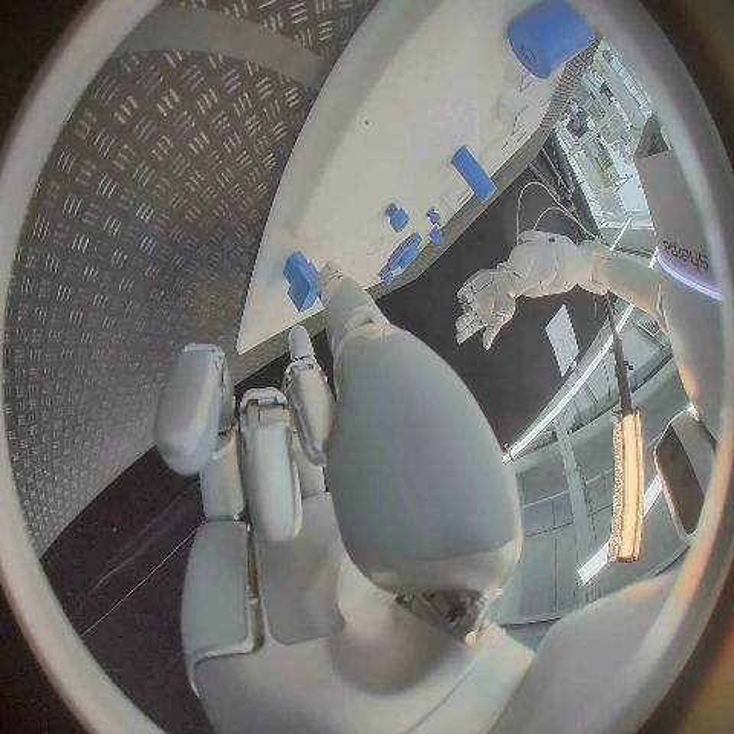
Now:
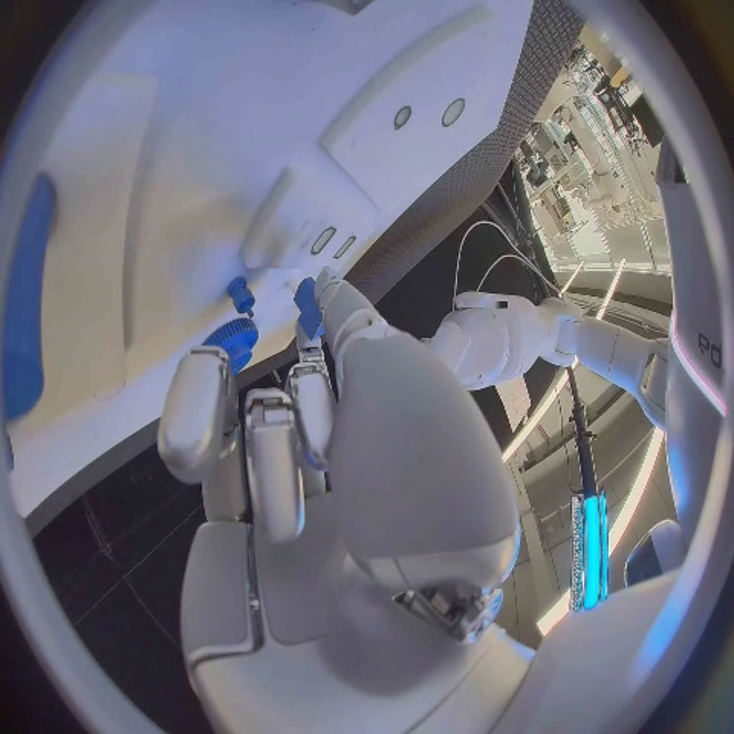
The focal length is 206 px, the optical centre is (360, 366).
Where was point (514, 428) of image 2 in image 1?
[563, 374]
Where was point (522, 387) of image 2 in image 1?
[570, 335]
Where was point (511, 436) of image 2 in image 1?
[560, 382]
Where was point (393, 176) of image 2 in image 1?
[490, 164]
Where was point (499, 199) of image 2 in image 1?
[542, 160]
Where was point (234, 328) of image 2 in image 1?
[414, 234]
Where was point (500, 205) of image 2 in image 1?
[544, 165]
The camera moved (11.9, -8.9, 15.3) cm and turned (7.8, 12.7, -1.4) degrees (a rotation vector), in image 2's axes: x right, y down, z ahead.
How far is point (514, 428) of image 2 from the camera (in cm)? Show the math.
Match in image 1: (563, 374)
Lens distortion: too large to triangulate
Depth: about 102.8 cm
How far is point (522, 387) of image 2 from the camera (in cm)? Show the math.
Match in image 1: (570, 335)
Lens distortion: too large to triangulate
Depth: about 101.5 cm
